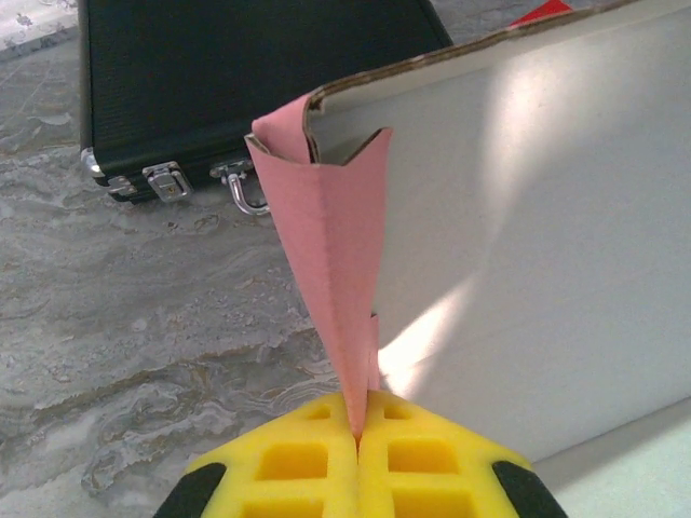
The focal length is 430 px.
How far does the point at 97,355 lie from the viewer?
1.005 ft

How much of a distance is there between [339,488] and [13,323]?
1.200 ft

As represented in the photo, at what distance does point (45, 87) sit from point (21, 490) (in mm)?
365

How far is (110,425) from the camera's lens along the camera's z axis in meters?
0.286

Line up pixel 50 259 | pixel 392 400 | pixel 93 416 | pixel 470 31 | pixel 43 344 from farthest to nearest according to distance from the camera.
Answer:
pixel 470 31 → pixel 50 259 → pixel 43 344 → pixel 93 416 → pixel 392 400

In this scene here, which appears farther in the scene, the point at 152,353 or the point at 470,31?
the point at 470,31

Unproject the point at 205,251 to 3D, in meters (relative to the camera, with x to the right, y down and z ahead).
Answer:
(-0.116, -0.006, 0.337)

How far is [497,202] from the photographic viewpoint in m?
0.099

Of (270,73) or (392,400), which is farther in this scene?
(270,73)

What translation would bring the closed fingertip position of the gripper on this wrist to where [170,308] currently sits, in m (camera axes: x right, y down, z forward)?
(-0.138, 0.002, 0.226)

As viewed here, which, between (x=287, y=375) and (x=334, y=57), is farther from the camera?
(x=334, y=57)

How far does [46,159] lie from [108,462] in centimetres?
27.5

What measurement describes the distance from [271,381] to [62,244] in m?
0.213

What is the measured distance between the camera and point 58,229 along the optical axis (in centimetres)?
35.1

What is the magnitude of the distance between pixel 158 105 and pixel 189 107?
0.081 ft

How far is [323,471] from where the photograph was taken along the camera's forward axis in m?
0.072

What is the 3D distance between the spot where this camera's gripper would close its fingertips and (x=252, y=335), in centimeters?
22.9

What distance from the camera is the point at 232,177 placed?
1.078ft

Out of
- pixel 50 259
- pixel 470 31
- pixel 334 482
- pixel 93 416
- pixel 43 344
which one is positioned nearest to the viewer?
pixel 334 482

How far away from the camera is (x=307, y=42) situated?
338 mm

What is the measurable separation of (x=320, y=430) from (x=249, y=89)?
0.301 meters

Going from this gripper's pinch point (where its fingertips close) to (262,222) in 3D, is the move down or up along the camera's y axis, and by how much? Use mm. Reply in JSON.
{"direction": "up", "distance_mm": 65}

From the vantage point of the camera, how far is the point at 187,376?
0.978 ft

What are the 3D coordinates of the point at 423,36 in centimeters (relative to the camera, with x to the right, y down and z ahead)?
(5.8, -17.9, 33.6)

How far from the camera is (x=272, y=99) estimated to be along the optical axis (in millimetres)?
315

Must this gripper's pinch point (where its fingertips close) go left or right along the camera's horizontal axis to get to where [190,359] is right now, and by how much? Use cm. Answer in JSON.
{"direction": "left", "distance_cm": 11.6}

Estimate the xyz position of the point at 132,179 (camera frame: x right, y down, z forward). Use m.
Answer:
(-0.165, -0.060, 0.317)
